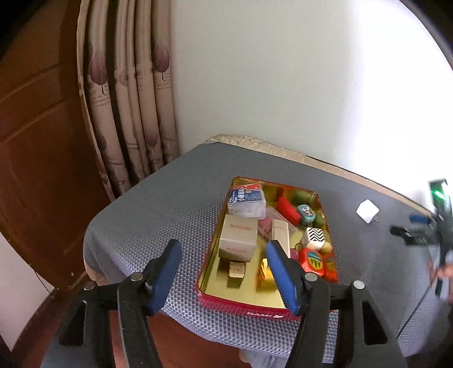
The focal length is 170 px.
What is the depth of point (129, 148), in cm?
66.3
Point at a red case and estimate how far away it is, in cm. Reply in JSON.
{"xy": [289, 209], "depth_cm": 32.2}
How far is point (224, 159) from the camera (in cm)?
54.3
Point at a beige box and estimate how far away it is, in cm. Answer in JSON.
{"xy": [239, 238], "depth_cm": 21.6}
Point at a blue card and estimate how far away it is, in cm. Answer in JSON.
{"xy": [246, 202], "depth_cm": 29.1}
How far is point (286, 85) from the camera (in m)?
0.510
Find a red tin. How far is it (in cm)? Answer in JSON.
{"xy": [243, 307], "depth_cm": 16.2}
